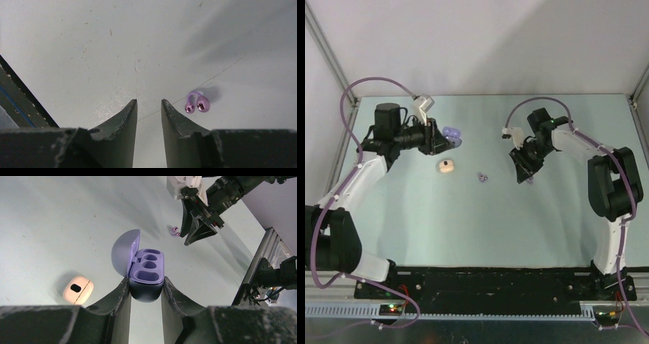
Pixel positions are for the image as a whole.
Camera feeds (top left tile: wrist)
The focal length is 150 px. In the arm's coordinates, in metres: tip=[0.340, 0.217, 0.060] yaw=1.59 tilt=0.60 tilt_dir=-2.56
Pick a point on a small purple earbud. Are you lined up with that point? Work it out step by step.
Small purple earbud: pixel (204, 104)
Spot straight below the gripper: (162, 84)
Gap right in the picture ≈ 0.054 m
Gap up in the picture ≈ -0.013 m
Picture right, in the arm's axes = (cos(yaw), sin(yaw)) = (cos(1.59), sin(1.59)) = (-0.019, 1.000)
Picture up, in the arm's axes = (-sin(yaw), cos(yaw)) = (-1.000, -0.019)
Move = gap right * picture right + gap up * picture up = 0.054 * (-0.019, 1.000) + (-0.013) * (-1.000, -0.019) = (0.012, 0.054) m
Target = tip + move = (0.340, 0.217) + (0.012, 0.054) = (0.352, 0.271) m
Length of the move = sqrt(0.012^2 + 0.054^2) = 0.055 m
Lined up (within 0.02 m)? 0.055 >= 0.02, so no
